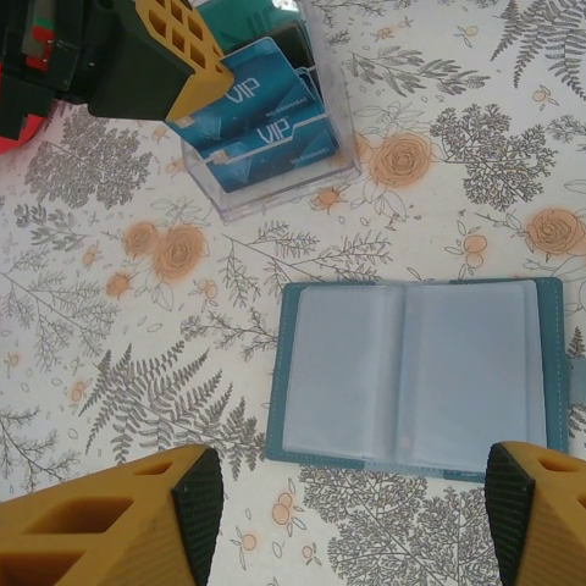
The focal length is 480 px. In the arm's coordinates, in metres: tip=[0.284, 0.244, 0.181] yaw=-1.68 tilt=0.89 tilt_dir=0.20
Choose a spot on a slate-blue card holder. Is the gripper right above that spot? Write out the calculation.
Slate-blue card holder: pixel (418, 372)
Going straight down, the gripper lands at: (469, 473)
Gap right in the picture ~ -0.023 m
Gap up in the picture ~ 0.051 m
Picture right, in the arm's axes = (cos(yaw), sin(yaw)) = (cos(-1.68), sin(-1.68)) = (-0.109, -0.994)
Picture up, in the arm's axes = (-sin(yaw), cos(yaw)) = (0.994, -0.109)
Move = gap right * picture right + gap up * picture up = -0.023 * (-0.109, -0.994) + 0.051 * (0.994, -0.109) = (0.053, 0.017) m
Target = tip + move = (0.284, 0.244) + (0.053, 0.017) = (0.337, 0.261) m
Distance to move = sqrt(0.053**2 + 0.017**2) = 0.056 m
Lined up (within 0.02 m)? 0.056 >= 0.02, so no
